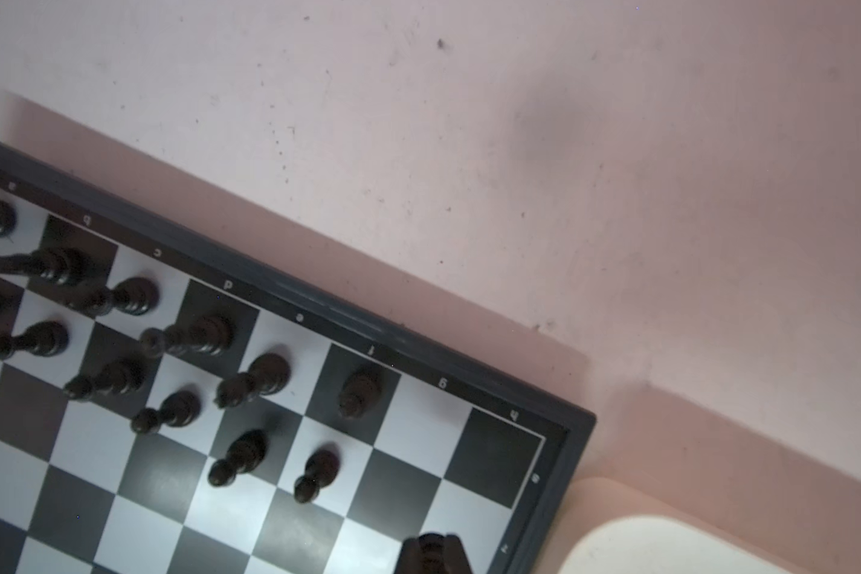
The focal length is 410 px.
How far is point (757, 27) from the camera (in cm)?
14.9
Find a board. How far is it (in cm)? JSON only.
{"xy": [68, 557], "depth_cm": 15.6}
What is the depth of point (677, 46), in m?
0.15
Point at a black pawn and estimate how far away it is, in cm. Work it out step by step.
Pixel: (249, 448)
Edge pixels: (213, 485), (264, 435)
Size in pixels = sqrt((264 - 213)**2 + (485 - 435)**2) = 71 px
Real size ~ 2.4 cm
Distance from the camera = focal length * real size / size in pixels = 410 * 2.4 / 71 = 13.9 cm
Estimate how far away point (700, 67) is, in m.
0.15
